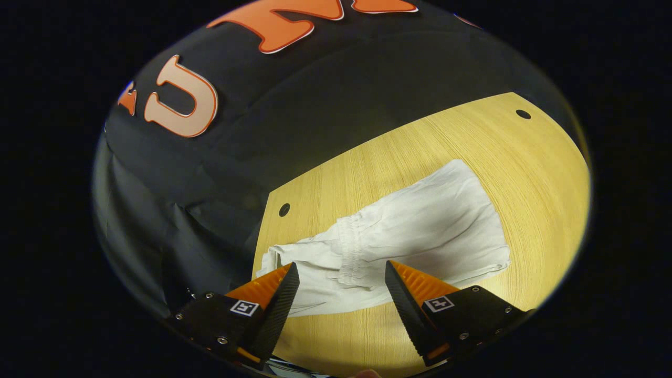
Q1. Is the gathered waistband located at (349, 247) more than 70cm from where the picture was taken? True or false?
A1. False

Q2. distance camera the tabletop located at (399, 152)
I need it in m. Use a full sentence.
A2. The range from the camera to the tabletop located at (399, 152) is 0.407m.

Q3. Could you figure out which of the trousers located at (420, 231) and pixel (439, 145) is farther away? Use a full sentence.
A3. Between the trousers located at (420, 231) and pixel (439, 145), the more distant from the lens is pixel (439, 145).

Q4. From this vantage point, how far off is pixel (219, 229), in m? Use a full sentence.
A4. Pixel (219, 229) sits 0.623m from the camera.

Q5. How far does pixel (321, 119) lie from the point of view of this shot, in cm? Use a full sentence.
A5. The z-distance from the camera to pixel (321, 119) is 38.2cm.

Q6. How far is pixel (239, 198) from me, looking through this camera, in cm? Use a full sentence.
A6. From where the picture was taken, pixel (239, 198) is about 60.7cm away.

